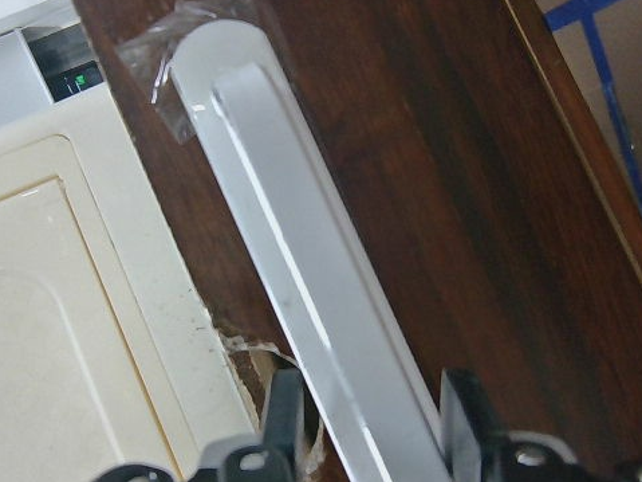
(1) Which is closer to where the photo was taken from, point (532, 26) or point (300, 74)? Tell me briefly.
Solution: Going with point (300, 74).
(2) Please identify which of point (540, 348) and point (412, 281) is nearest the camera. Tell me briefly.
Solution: Point (412, 281) is nearer the lens.
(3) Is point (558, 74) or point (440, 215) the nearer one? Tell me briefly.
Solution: I'd say point (440, 215).
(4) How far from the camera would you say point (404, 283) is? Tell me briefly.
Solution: That's 0.195m.
